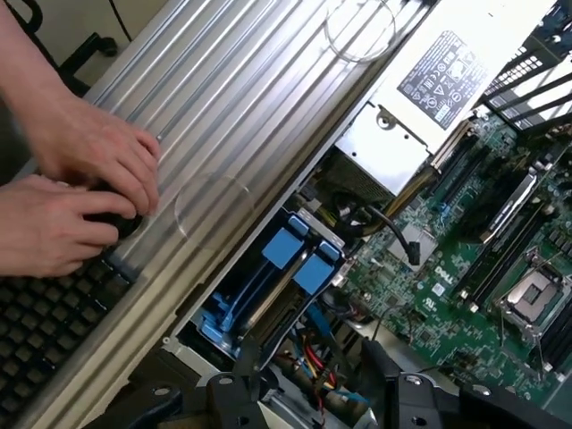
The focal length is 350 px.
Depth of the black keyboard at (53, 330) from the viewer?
37.8 centimeters.
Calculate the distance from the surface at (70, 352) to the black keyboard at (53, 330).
3.3 centimeters.
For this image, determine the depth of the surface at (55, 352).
38.0 centimeters.
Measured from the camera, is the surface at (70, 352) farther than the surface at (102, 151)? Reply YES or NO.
YES.
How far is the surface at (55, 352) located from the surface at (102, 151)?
23.0 centimeters.
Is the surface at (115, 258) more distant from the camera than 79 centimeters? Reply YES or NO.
NO.
